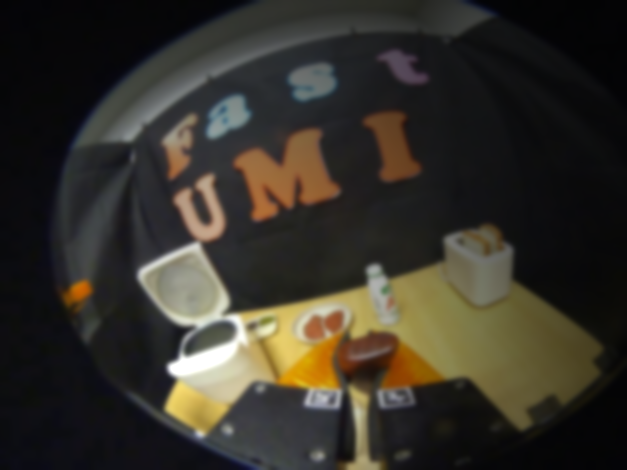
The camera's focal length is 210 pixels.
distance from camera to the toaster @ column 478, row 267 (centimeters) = 32.9
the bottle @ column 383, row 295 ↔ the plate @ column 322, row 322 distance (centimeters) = 24.2
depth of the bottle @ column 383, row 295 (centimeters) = 42.9
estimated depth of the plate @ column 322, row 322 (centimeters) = 57.4
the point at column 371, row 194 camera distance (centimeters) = 68.5
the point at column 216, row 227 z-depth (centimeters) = 82.3
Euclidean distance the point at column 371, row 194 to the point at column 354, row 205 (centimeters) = 7.3
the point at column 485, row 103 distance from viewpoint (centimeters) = 48.0
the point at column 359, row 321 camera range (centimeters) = 52.2
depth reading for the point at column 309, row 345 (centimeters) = 49.4
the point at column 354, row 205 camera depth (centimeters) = 70.6
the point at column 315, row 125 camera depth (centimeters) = 64.8
